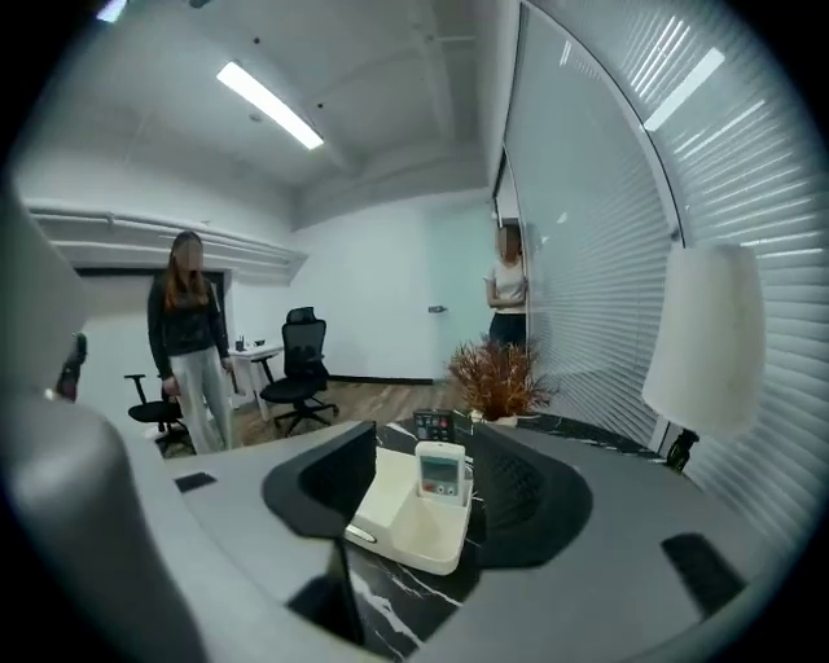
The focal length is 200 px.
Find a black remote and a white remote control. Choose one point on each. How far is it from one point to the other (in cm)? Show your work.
Black remote: pixel (431, 424), depth ≈ 22.4 cm
White remote control: pixel (441, 473), depth ≈ 20.4 cm
Gap across the image ≈ 5.9 cm
Depth gap = 22.4 − 20.4 = 2.0 cm
Distance = √(gap across the image² + depth gap²) = √(5.9² + 2.0²) = 6.2 cm
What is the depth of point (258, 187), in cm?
206.0
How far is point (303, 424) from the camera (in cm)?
174.3
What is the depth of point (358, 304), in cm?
264.8
